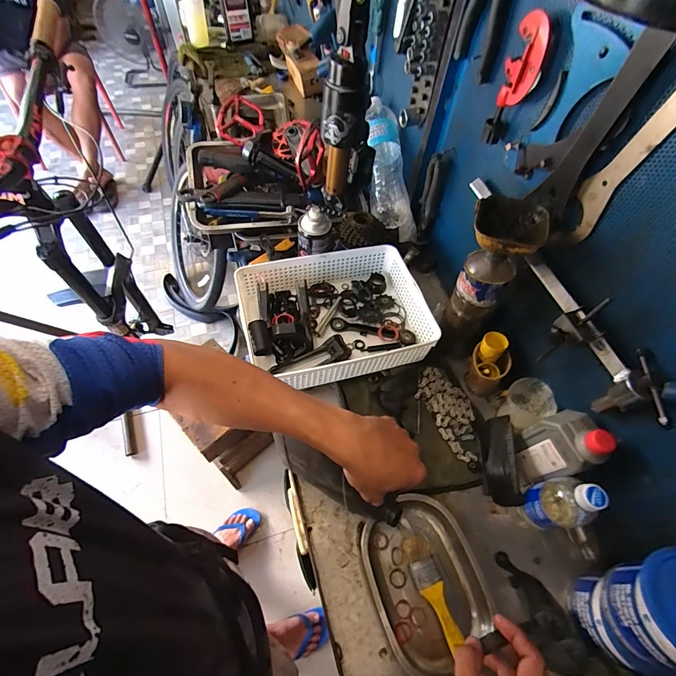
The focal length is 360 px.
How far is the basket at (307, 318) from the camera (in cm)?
68.5
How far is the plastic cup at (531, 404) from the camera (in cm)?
60.7
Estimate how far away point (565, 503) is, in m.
0.481
